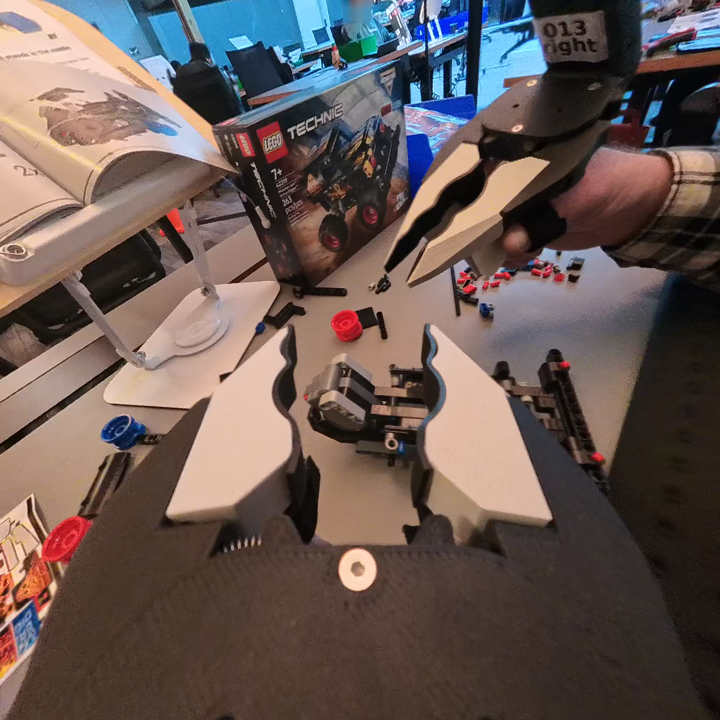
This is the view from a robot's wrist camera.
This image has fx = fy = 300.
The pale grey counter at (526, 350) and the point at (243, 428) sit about 28 cm from each other.
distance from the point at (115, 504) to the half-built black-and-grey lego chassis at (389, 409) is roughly 16 cm
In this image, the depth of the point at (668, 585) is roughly 15 cm.
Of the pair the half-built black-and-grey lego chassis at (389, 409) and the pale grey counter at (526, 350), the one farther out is the pale grey counter.
